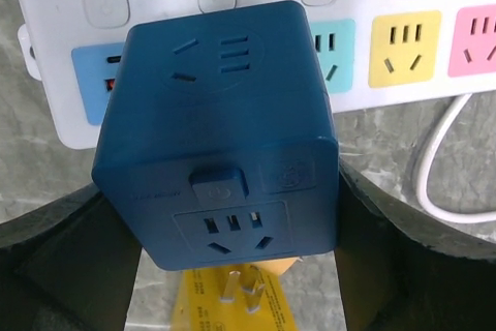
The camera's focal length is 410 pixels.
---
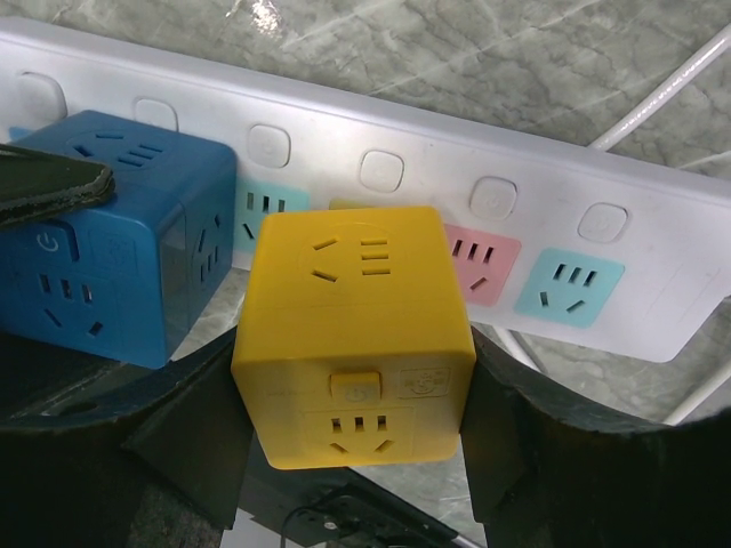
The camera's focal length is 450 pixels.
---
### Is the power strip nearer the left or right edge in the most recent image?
right

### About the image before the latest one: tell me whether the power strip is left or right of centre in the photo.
right

